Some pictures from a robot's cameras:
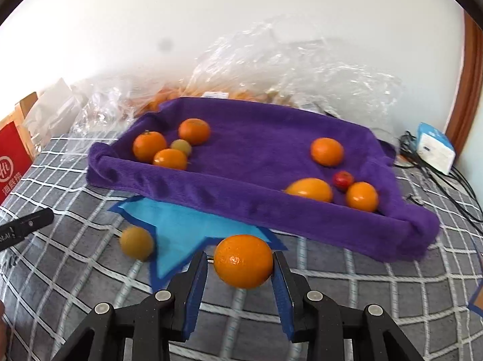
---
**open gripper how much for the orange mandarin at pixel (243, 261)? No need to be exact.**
Approximately 3 cm

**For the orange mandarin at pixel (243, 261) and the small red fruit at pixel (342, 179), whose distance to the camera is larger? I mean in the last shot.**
The small red fruit

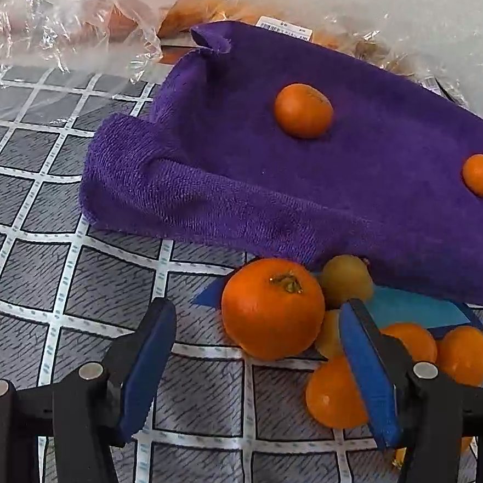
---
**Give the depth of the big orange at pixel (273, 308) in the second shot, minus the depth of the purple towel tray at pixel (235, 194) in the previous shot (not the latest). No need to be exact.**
-5 cm

